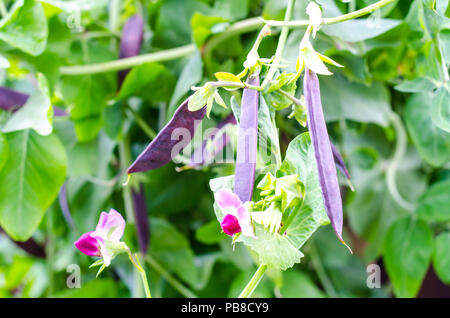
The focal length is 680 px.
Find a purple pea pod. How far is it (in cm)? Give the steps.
Location: (323, 154)
Edges: (307, 68), (349, 248)
Apparent size = √((349 − 307)² + (248 − 68)²) = 185 px
Real size ≈ 7.1 cm
Depth = focal length × real size ÷ apparent size = 680 × 7.1 ÷ 185 = 26.1 cm
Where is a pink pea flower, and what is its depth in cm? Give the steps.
Location: (104, 237)
Edges: (90, 255), (121, 215)
Apparent size = √((121 − 90)² + (255 − 215)²) = 51 px
Real size ≈ 2.1 cm
Depth = focal length × real size ÷ apparent size = 680 × 2.1 ÷ 51 = 28.0 cm
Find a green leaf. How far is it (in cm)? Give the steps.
Location: (304, 217)
Edges: (270, 266), (308, 134)
Apparent size = √((308 − 270)² + (266 − 134)²) = 137 px
Real size ≈ 5.7 cm
Depth = focal length × real size ÷ apparent size = 680 × 5.7 ÷ 137 = 28.3 cm
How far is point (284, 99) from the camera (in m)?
0.29
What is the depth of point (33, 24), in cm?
38.1
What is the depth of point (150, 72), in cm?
41.3
